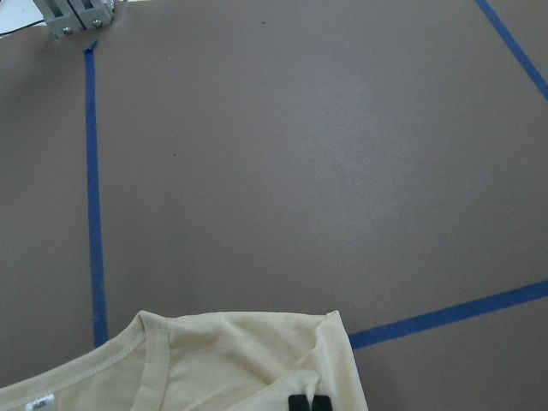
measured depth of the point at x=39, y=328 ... 29.2 cm
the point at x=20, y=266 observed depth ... 31.7 cm
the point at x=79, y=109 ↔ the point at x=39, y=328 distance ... 20.7 cm
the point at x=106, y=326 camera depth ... 28.8 cm
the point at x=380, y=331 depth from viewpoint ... 26.7 cm
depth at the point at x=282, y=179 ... 32.7 cm
